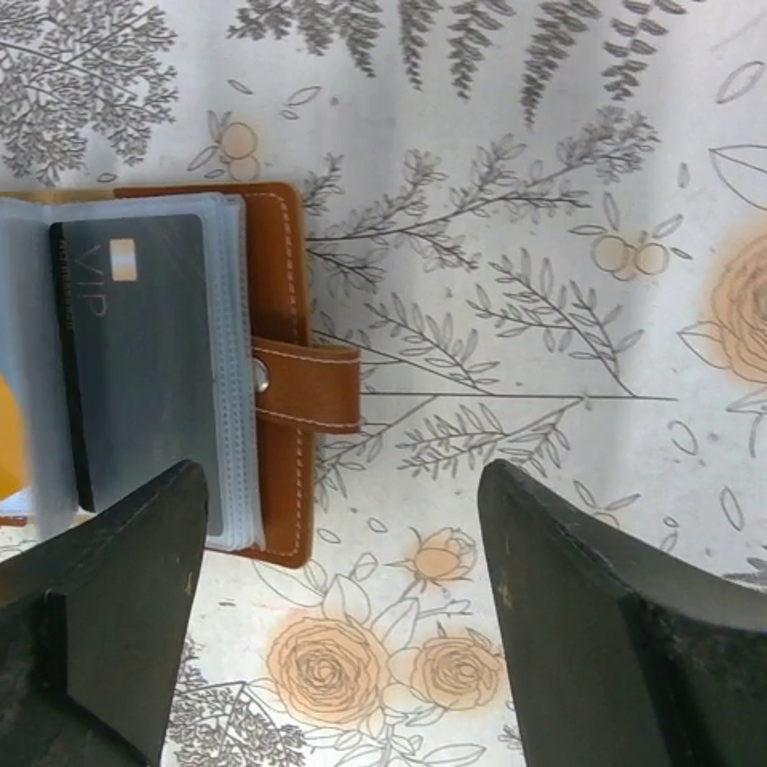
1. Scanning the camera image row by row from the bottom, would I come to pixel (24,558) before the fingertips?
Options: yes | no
yes
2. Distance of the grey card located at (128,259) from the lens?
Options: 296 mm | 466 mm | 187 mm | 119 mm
187 mm
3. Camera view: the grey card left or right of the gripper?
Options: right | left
left
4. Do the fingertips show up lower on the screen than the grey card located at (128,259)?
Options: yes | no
yes
